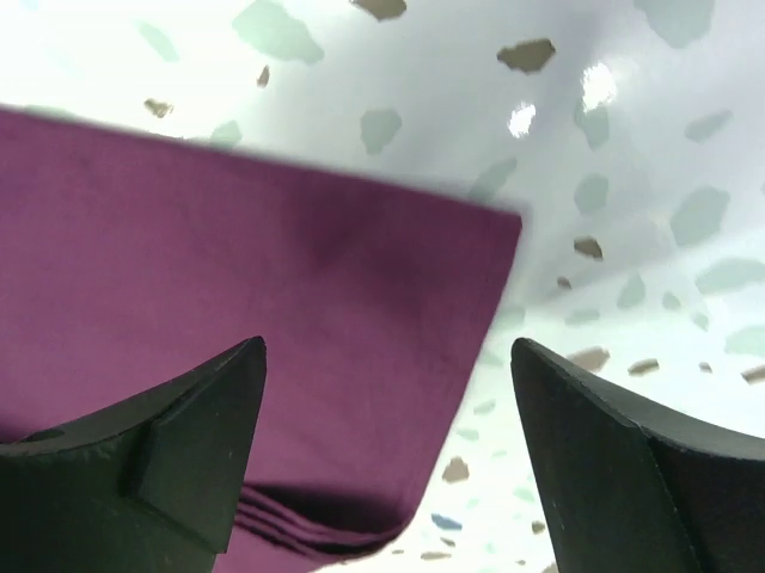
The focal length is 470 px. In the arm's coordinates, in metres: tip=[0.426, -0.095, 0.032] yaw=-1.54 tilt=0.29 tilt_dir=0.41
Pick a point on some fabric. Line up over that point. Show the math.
Fabric: pixel (152, 253)
Going straight down, the gripper lands at: (395, 306)
Error right in the picture ≈ -0.087 m
Error up in the picture ≈ 0.017 m
Picture right, in the arm's axes = (cos(yaw), sin(yaw)) = (cos(-1.54), sin(-1.54)) = (0.031, -1.000)
Picture up, in the arm's axes = (-sin(yaw), cos(yaw)) = (1.000, 0.031)
Move = error right × picture right + error up × picture up = -0.087 × (0.031, -1.000) + 0.017 × (1.000, 0.031) = (0.014, 0.088) m
Goal = tip + move = (0.426, -0.095) + (0.014, 0.088) = (0.440, -0.007) m
Distance to move = √(0.014² + 0.088²) = 0.089 m
Lined up before moving (within 0.02 m)? 0.089 ≥ 0.02, so no
